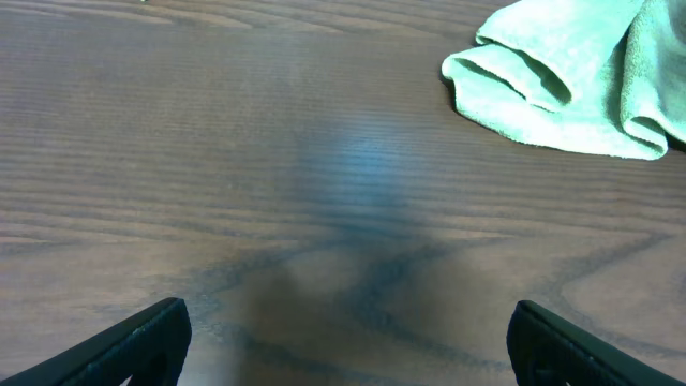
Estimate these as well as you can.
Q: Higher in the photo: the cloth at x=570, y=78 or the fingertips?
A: The cloth at x=570, y=78 is higher in the photo.
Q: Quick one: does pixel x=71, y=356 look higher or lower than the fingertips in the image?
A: Pixel x=71, y=356 is lower in the image.
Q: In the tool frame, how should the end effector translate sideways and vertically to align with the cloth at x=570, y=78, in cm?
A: The gripper should go 16.3 cm right and 3.7 cm up.
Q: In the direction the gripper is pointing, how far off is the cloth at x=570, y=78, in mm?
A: Still 190 mm.
